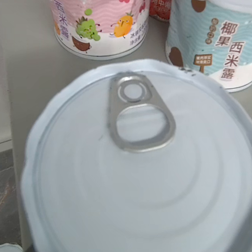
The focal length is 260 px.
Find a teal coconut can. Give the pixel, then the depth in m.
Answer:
(227, 20), 0.129 m

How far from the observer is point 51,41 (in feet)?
0.644

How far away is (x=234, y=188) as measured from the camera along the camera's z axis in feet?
0.246

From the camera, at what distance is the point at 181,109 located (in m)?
0.090

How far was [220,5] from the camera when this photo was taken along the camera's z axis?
12.5 cm

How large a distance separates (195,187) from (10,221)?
475 millimetres

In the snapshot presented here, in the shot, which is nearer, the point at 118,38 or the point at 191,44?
the point at 191,44

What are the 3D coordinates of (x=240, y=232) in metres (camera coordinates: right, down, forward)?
(0.031, 0.026, 0.070)

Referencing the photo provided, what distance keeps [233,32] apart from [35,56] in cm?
13.6

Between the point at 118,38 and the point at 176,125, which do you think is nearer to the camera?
the point at 176,125

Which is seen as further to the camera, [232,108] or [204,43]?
[204,43]

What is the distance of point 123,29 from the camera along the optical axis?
0.171 m

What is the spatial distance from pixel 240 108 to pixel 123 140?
0.043 meters

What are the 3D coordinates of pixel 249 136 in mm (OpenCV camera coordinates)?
(42, 3, 84)

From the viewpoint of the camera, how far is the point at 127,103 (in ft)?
0.293

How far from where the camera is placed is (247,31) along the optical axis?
5.30 inches

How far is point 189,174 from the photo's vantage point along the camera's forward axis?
7.6 cm

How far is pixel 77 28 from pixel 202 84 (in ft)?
0.336
